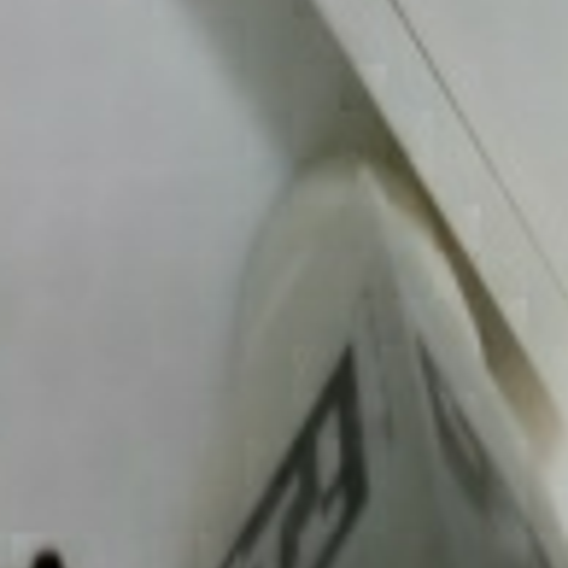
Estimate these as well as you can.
Question: What's the distance to the surface at [38, 465] from the camera position (meters)? Leave out the unit.
Answer: 0.144

Question: Give a pixel on a leg, and its distance along the optical axis in meters.
Answer: [365, 535], 0.070 metres

Question: Give me the depth of the surface at [114, 383]. I need it in meters. Leave out the unit.
Answer: 0.142

